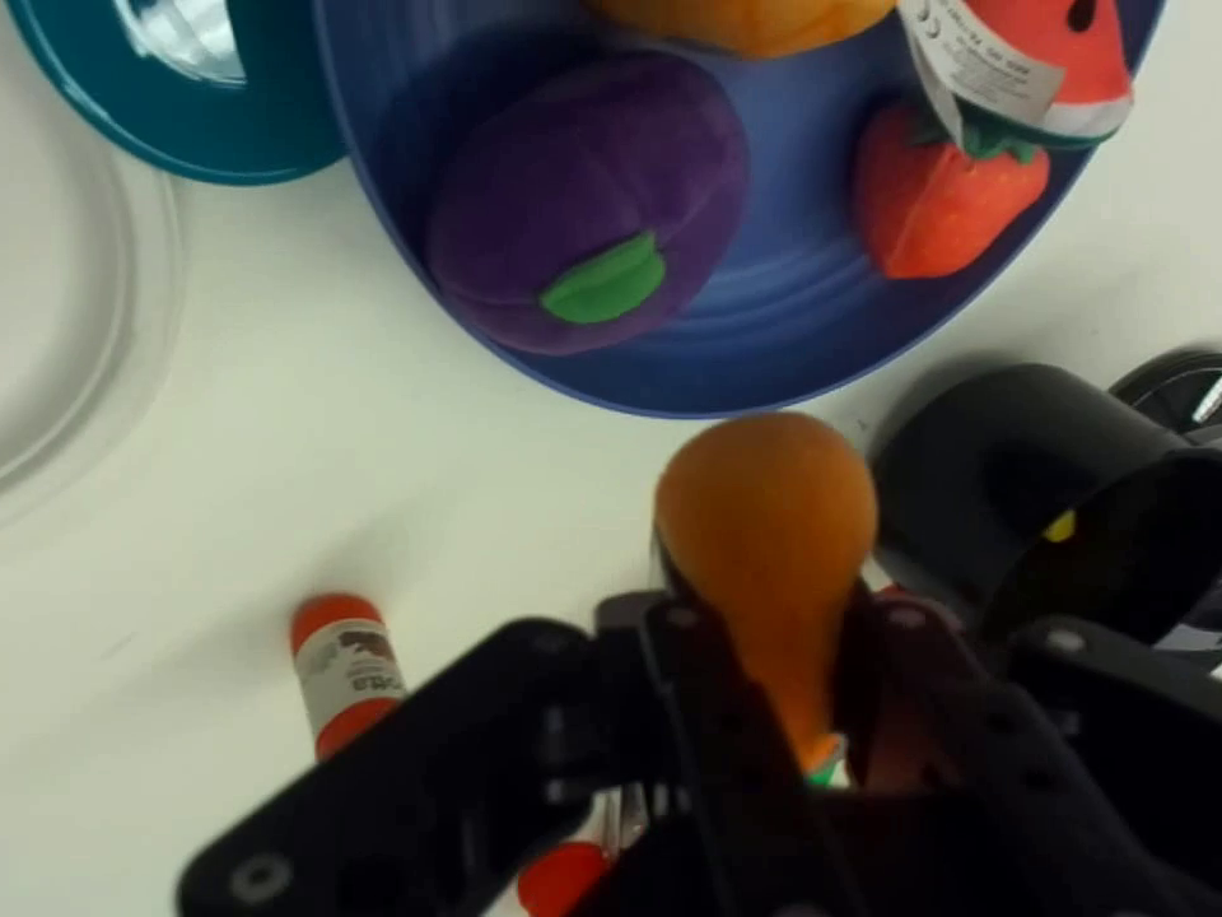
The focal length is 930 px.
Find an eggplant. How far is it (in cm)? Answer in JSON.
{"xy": [591, 190], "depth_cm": 21.2}
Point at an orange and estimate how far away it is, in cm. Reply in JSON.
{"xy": [768, 497], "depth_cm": 14.0}
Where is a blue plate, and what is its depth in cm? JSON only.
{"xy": [723, 376], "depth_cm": 31.2}
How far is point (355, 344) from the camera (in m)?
0.282
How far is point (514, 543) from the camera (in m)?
0.341
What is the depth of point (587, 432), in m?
0.327
